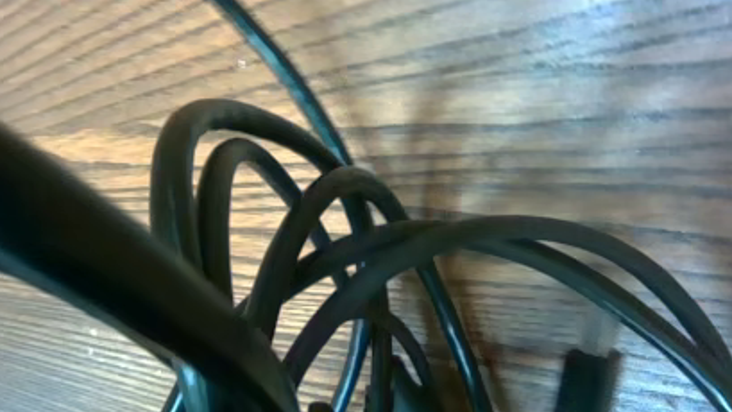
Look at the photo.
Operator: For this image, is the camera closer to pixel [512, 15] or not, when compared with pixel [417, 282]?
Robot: Yes
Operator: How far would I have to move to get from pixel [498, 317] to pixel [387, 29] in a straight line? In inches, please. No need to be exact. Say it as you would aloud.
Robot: Three inches
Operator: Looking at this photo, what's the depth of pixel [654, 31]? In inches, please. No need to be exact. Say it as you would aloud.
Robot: Five inches
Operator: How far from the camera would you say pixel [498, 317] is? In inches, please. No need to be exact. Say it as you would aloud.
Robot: Six inches
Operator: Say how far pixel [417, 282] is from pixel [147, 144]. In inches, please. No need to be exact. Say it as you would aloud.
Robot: Four inches
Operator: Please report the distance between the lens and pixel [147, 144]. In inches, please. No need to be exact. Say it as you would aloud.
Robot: Eight inches
